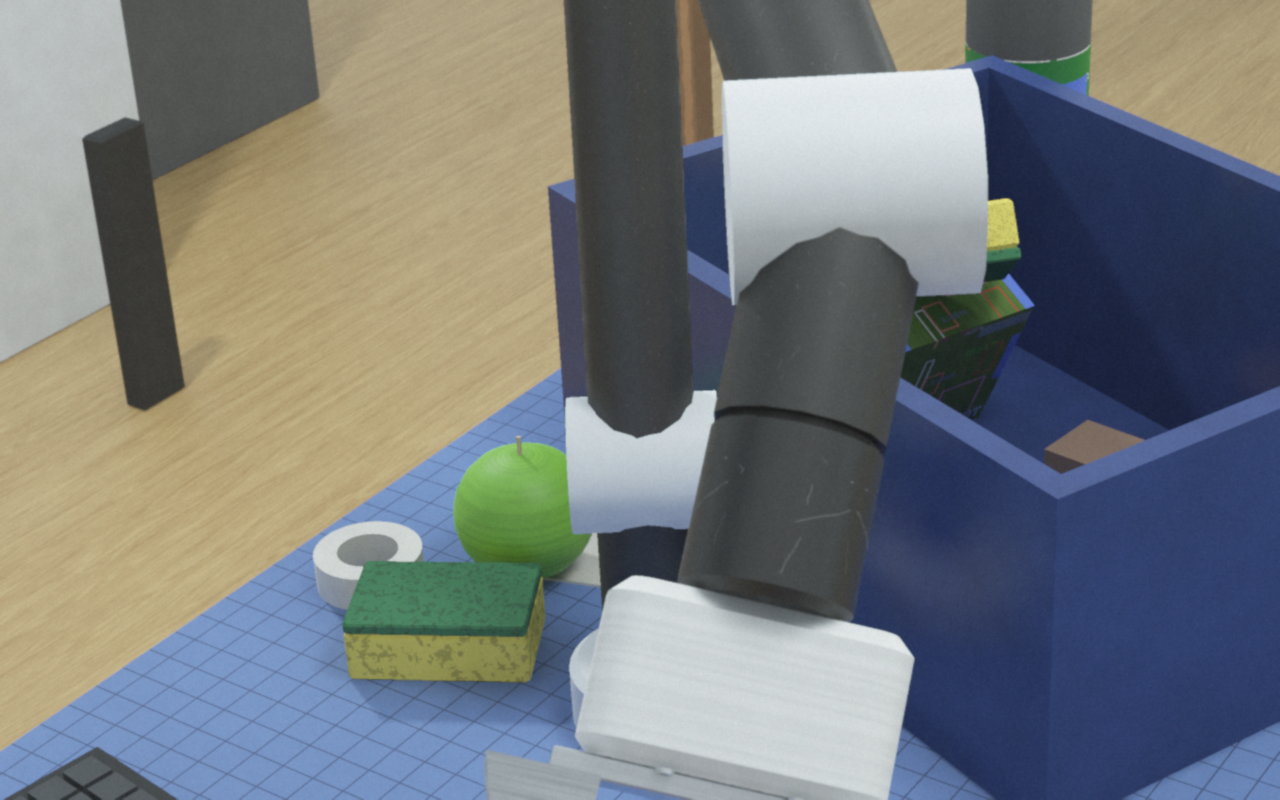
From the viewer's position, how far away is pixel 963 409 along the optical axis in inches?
53.09

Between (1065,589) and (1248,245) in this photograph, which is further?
(1248,245)

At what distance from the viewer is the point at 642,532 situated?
106.4 centimetres

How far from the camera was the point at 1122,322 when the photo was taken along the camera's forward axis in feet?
4.43

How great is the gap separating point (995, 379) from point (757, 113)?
731mm

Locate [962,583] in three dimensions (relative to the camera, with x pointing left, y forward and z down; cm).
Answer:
(-13.9, 104.2, 7.9)

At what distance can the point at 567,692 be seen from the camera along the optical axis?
3.807 feet

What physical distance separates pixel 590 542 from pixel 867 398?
2.183 ft

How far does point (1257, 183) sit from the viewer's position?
4.026ft

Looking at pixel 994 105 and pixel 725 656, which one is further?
pixel 994 105

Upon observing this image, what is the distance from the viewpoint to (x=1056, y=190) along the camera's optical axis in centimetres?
136.7

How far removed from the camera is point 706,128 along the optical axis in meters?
3.15

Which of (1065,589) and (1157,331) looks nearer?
(1065,589)

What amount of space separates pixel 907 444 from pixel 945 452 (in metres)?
0.03

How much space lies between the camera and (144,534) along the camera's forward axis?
2714 millimetres

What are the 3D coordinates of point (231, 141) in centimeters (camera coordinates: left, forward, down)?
(63.0, 373.2, -39.9)

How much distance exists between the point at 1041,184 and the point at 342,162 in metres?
2.37
